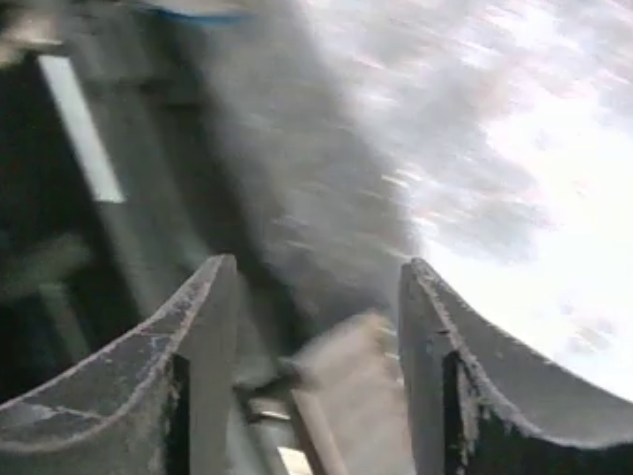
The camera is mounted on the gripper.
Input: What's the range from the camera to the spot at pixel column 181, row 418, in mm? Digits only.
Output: 95
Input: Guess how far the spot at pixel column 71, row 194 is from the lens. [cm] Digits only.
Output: 41.2
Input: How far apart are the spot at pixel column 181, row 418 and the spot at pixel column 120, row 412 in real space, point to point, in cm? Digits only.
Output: 1.8
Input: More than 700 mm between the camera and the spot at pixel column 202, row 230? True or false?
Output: false
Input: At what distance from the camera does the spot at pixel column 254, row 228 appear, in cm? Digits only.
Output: 37.5
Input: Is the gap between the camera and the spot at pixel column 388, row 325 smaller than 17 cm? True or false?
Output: false
